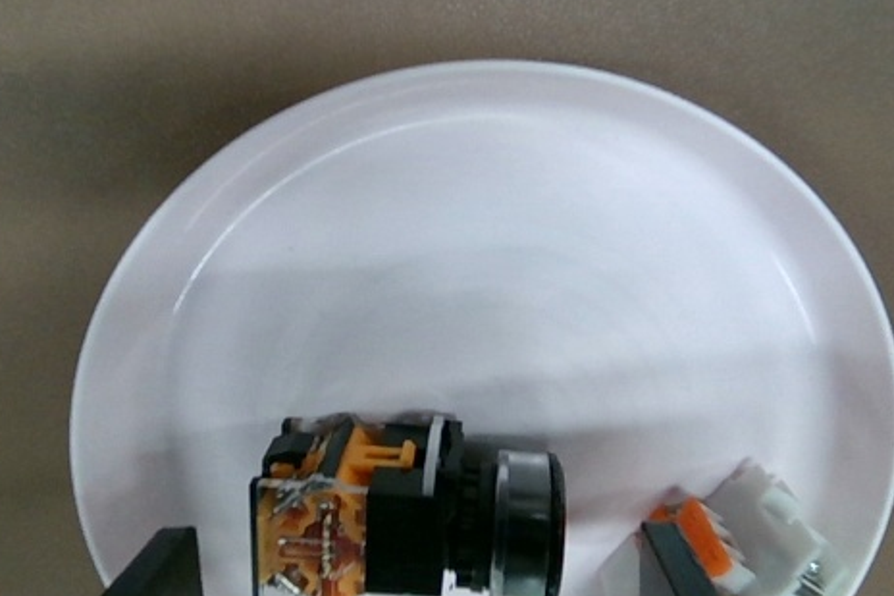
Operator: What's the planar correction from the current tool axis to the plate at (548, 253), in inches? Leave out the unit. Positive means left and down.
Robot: -1.1, -2.4
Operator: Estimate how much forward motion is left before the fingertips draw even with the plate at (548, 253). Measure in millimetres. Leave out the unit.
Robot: 12
